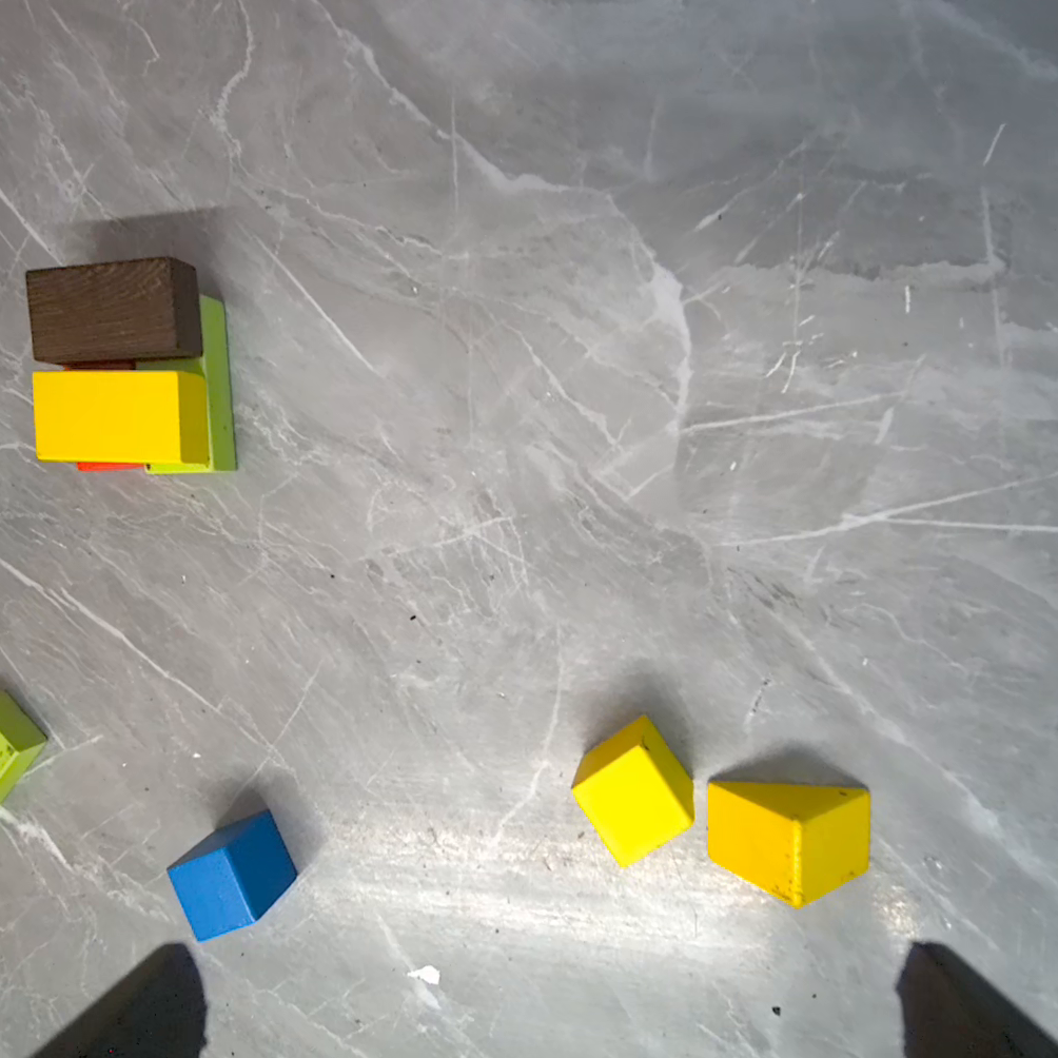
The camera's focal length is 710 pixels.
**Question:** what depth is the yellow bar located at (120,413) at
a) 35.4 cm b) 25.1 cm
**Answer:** b)

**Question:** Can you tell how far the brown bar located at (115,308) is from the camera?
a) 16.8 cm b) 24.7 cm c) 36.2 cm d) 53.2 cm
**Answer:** b)

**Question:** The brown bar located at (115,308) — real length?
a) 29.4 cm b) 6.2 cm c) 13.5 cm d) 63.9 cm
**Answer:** b)

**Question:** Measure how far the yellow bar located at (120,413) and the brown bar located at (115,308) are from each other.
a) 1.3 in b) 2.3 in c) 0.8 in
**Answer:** a)

